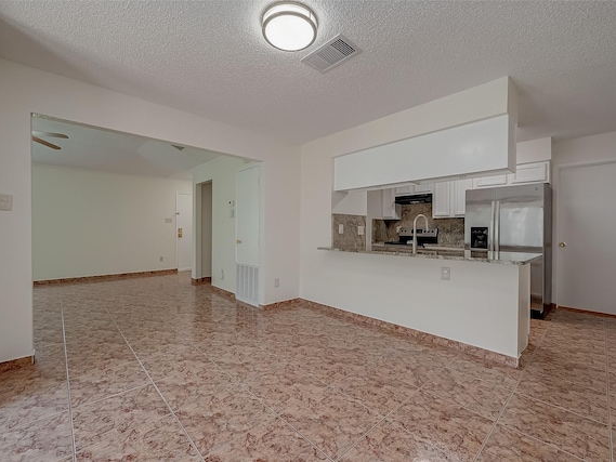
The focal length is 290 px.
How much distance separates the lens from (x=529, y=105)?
9.74ft

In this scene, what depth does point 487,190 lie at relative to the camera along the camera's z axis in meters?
4.12

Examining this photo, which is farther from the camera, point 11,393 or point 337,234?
point 337,234

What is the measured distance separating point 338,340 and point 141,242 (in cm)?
606

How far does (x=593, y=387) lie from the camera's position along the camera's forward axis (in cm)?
208

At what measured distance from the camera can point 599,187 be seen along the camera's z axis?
3976 mm

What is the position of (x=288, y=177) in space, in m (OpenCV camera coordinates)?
(-0.29, -0.79, 4.29)

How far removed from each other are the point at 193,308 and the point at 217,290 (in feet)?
3.87

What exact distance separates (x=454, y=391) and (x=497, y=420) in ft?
1.09

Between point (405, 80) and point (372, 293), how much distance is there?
7.48 ft

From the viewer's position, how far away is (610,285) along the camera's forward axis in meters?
3.89

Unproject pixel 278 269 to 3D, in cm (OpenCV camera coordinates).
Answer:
(-42, 56, 416)

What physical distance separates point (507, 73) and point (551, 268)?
320cm

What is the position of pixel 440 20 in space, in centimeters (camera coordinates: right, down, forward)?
(81, -129, 177)

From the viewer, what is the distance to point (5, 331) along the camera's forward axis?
2249 millimetres

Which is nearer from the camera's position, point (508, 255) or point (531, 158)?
point (508, 255)

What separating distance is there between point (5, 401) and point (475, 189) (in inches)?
208

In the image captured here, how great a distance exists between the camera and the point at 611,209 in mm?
3888

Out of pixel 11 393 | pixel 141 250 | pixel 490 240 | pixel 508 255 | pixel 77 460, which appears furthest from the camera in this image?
pixel 141 250

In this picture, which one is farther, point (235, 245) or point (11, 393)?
point (235, 245)

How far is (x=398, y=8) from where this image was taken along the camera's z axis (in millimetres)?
1676

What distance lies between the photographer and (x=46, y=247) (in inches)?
229

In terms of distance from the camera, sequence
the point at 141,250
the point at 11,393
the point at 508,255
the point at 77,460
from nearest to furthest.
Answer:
the point at 77,460, the point at 11,393, the point at 508,255, the point at 141,250
